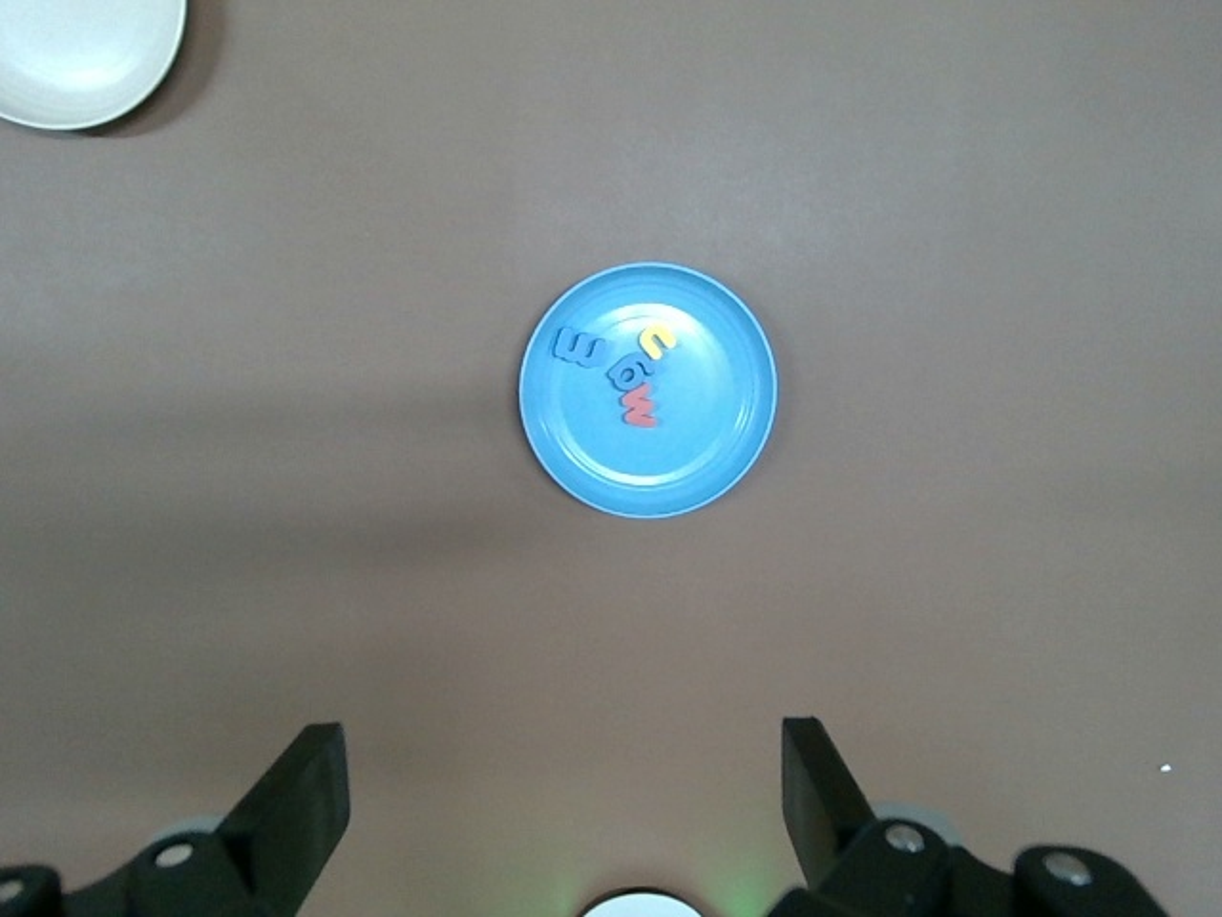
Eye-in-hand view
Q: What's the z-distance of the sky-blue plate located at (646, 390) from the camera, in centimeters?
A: approx. 58.6 centimeters
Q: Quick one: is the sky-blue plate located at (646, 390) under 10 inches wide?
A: yes
